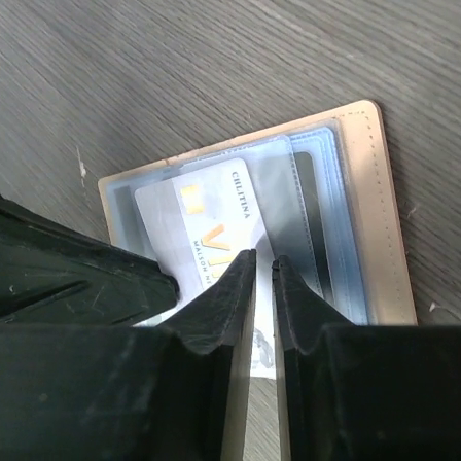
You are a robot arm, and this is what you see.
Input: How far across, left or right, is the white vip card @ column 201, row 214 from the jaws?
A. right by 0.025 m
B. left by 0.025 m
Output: B.
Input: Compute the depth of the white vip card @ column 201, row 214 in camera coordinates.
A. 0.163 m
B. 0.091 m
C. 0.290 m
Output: A.
